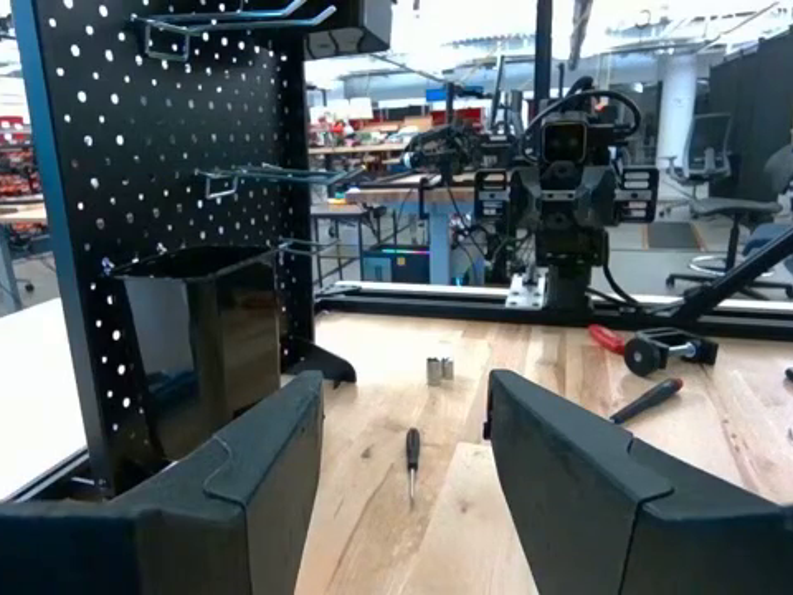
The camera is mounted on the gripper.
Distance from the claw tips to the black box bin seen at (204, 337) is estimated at 9.1 inches.
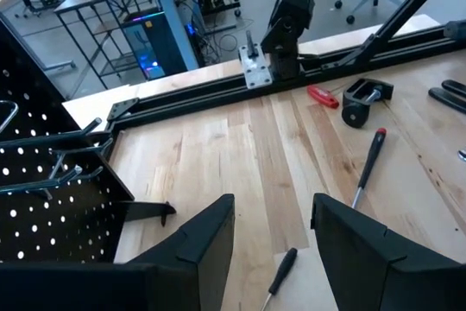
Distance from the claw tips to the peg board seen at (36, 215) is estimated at 10.3 inches.
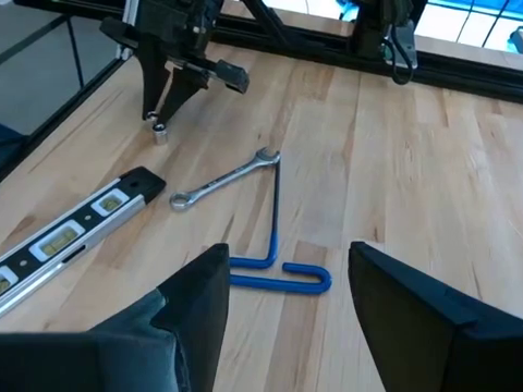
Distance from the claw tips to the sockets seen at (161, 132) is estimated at 13.8 inches.
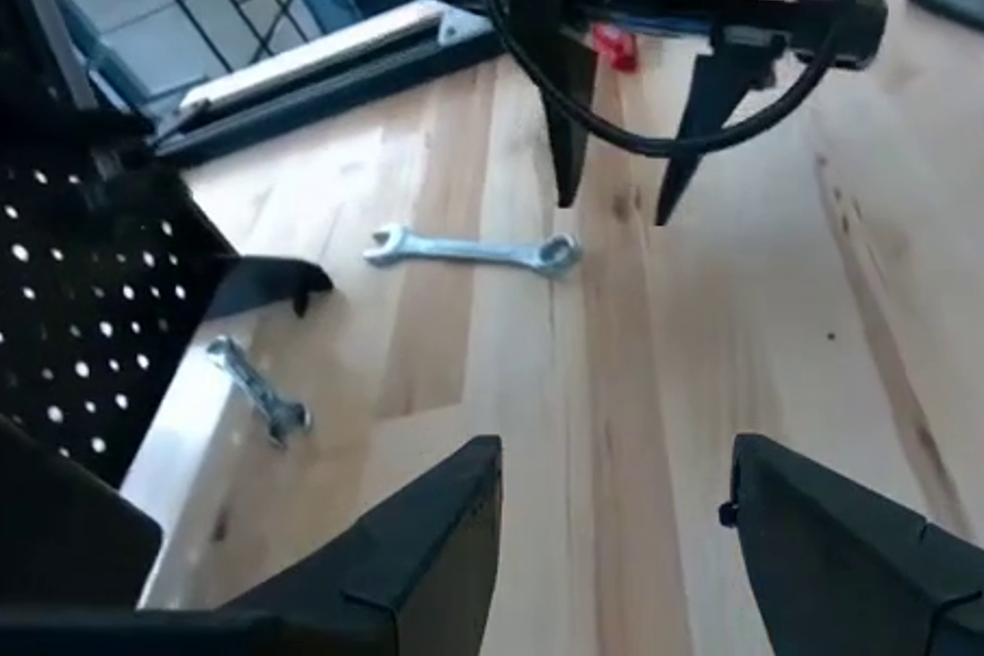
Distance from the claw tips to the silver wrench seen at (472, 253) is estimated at 10.8 inches.
